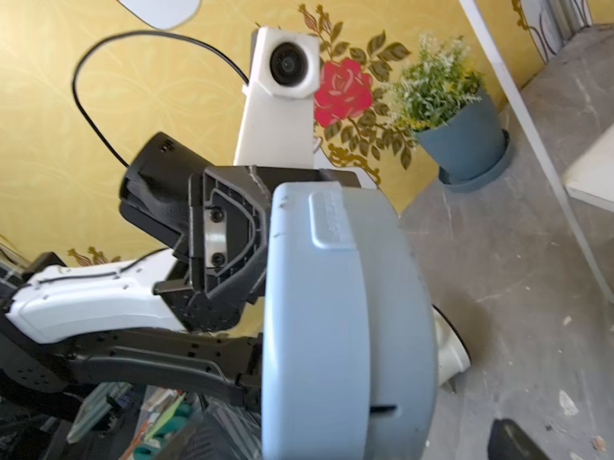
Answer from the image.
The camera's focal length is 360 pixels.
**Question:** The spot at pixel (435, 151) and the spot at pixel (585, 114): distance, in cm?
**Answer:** Around 22.6 centimeters, point to point.

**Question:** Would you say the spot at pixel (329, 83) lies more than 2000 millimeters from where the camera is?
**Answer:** no

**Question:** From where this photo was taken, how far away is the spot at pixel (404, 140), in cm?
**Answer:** Maybe 73.5 centimeters.

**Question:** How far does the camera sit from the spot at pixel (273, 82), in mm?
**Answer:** The depth is 188 millimeters.

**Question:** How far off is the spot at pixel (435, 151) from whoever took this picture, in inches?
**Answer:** Close to 22.5 inches.

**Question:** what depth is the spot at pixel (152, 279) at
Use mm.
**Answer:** It's roughly 356 millimeters from the lens.

